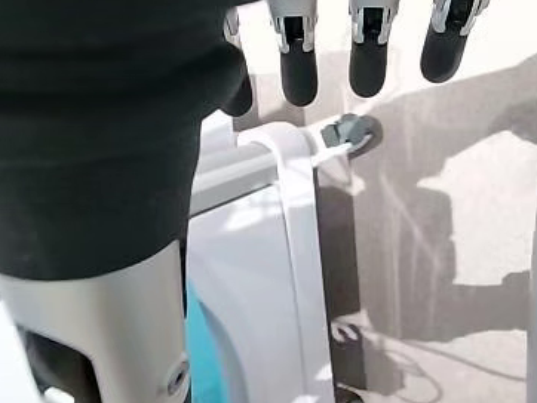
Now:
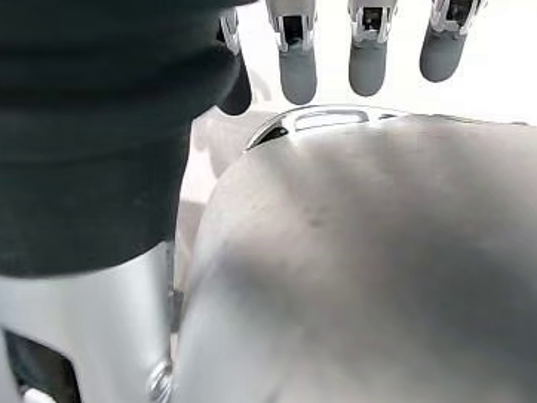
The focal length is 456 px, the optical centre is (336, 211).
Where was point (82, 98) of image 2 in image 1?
on the gripper
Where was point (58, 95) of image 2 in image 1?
on the gripper
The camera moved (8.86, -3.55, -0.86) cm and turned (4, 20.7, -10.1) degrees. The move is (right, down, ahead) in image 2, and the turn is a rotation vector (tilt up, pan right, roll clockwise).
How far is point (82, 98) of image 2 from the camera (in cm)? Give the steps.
Same point in image 1: it moves with the camera, so can't triangulate
Depth ~ 4.6 cm
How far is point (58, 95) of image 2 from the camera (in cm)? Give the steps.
Same point in image 1: it moves with the camera, so can't triangulate
Depth ~ 4.5 cm
